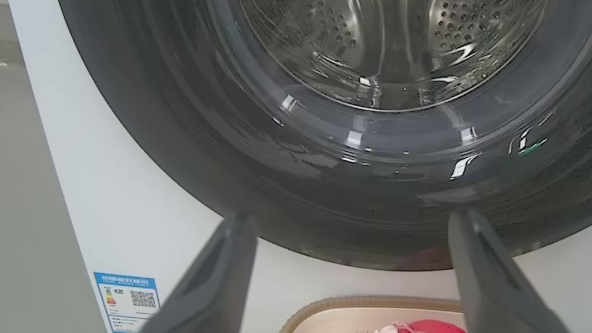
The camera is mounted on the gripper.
Pixel (521, 147) is at a depth of 16.4 inches.
The depth of pixel (54, 17) is 14.9 inches.
From the lens, pixel (556, 180) is about 16.0 inches away.
Between pixel (104, 320) and pixel (546, 82), the greater distance from the camera belongs to pixel (104, 320).
The direct distance between pixel (521, 147) and pixel (587, 249) works out to 5.7 inches.
The picture puts pixel (587, 249) at a depth of 18.0 inches.
The distance from the camera to pixel (175, 178) comes out to 16.8 inches.
The straight-line distance between pixel (104, 320) and pixel (54, 17) is 14.0 inches.
